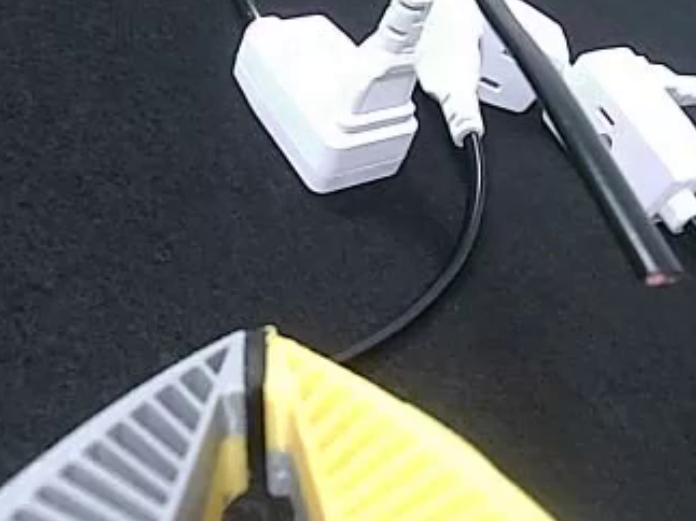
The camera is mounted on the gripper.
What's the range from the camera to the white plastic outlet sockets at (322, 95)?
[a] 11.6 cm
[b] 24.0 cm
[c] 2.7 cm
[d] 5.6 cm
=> b
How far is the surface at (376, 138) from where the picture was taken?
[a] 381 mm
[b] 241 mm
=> b
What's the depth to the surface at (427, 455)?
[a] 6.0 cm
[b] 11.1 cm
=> b
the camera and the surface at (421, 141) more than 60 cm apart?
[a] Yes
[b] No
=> b
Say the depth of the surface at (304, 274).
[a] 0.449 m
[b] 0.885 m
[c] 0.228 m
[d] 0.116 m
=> c
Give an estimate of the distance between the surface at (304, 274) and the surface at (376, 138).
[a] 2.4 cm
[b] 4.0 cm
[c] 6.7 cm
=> b
